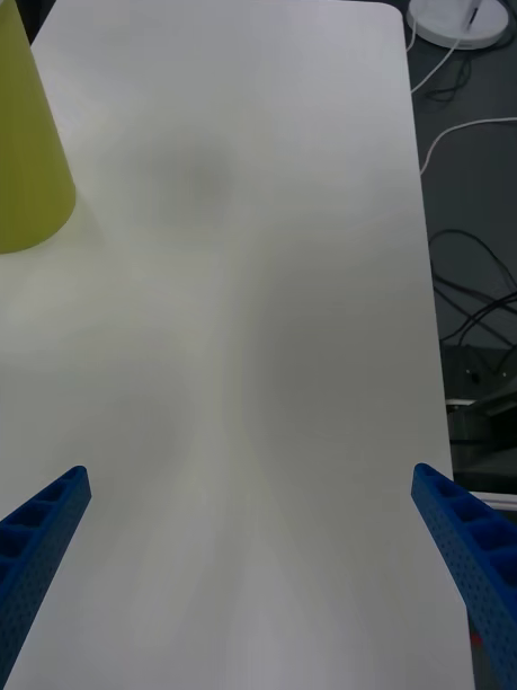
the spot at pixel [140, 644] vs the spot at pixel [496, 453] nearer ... the spot at pixel [140, 644]
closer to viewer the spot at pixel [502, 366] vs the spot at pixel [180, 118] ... the spot at pixel [180, 118]
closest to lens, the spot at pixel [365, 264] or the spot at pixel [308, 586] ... the spot at pixel [308, 586]
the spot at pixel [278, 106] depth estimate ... 63.5 centimeters
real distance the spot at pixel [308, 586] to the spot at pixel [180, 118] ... 60.1 centimeters
